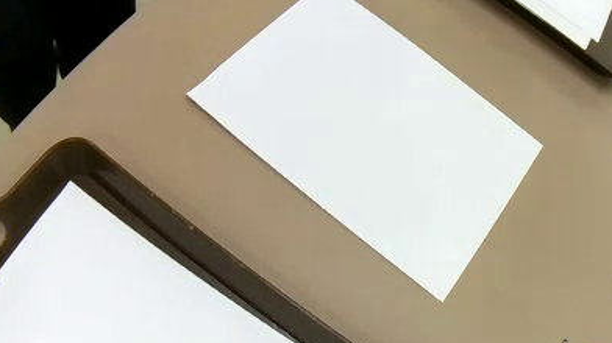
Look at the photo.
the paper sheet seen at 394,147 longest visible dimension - 29.3 cm
